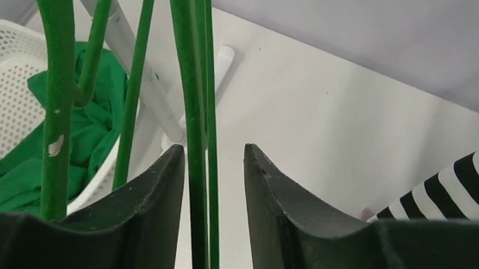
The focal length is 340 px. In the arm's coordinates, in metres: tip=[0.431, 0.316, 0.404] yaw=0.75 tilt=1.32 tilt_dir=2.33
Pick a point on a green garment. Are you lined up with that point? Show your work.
Green garment: pixel (8, 186)
Spot straight below the gripper: (228, 231)
Error right in the picture ≈ -0.289 m
Error up in the picture ≈ 0.048 m
Picture right, in the arm's axes = (cos(yaw), sin(yaw)) = (cos(0.75), sin(0.75)) = (0.732, 0.682)
Picture up, in the arm's axes = (-sin(yaw), cos(yaw)) = (-0.682, 0.732)
Move = error right × picture right + error up × picture up = -0.289 × (0.732, 0.682) + 0.048 × (-0.682, 0.732) = (-0.244, -0.162) m
Target = tip + move = (0.431, 0.316) + (-0.244, -0.162) = (0.187, 0.154) m
Distance to move = √((-0.244)² + (-0.162)²) = 0.293 m
Lined up (within 0.02 m)? 0.293 ≥ 0.02, so no
